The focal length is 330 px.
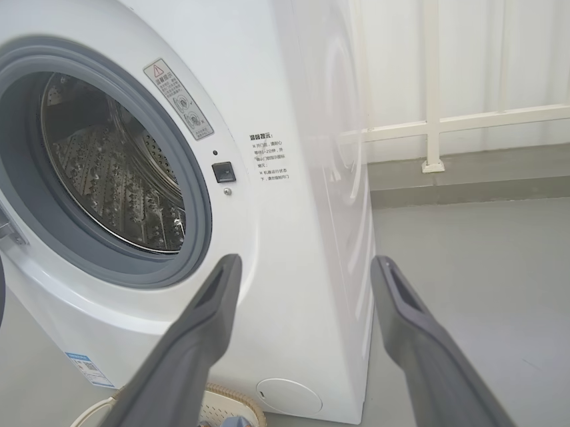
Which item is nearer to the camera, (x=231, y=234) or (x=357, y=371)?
(x=231, y=234)

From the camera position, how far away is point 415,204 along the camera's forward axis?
1025 millimetres

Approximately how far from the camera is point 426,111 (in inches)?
38.25

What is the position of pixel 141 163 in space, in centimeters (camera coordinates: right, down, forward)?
(-29.9, -10.4, 68.7)

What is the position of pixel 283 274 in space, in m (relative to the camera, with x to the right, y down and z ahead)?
(-0.003, 0.068, 0.361)

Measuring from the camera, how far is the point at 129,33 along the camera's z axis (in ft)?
0.928

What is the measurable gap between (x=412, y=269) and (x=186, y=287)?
0.559 meters

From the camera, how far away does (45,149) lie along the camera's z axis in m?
0.476

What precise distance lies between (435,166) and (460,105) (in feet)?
0.638

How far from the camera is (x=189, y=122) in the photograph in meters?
0.315

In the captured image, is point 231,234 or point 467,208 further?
point 467,208

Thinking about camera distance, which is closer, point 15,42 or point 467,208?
point 15,42

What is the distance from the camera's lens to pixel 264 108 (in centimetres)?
27.0

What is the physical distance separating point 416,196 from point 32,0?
3.180 ft

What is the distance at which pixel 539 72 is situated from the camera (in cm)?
85.6

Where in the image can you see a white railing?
(537, 113)

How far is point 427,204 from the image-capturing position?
1.015 metres

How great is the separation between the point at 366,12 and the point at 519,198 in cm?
69.0
